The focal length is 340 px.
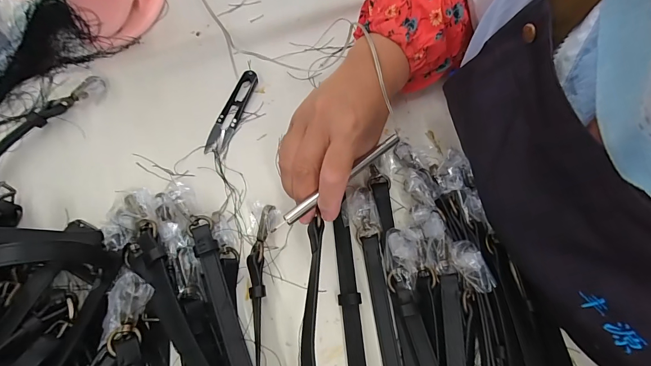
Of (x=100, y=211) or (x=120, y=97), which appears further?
(x=120, y=97)

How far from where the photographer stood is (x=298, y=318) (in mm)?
308

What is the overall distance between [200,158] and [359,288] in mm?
208

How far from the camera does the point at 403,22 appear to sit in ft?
1.03

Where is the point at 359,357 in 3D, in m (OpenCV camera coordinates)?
(0.031, 0.154, 0.297)

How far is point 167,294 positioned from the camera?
10.86 inches

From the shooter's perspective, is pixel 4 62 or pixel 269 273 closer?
pixel 269 273

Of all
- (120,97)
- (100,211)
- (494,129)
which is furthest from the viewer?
(120,97)

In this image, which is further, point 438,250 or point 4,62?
point 4,62

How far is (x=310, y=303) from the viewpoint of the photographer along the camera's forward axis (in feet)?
0.84

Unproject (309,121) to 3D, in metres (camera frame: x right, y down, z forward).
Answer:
(-0.012, -0.047, 0.264)

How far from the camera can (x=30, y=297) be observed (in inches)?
10.75

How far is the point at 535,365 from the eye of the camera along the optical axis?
0.900ft

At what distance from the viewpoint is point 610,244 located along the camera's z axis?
0.603ft

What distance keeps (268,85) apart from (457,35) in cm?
20.2

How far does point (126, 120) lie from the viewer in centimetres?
37.0

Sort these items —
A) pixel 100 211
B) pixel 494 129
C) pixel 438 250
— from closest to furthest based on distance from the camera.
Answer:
pixel 494 129
pixel 438 250
pixel 100 211

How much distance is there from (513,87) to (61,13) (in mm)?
470

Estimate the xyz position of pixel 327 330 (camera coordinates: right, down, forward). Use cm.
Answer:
(0.2, 13.3, 30.3)

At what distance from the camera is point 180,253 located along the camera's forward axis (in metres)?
0.30

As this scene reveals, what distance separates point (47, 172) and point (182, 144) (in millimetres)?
134

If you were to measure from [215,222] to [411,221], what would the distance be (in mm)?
187

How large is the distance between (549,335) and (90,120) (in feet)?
1.58
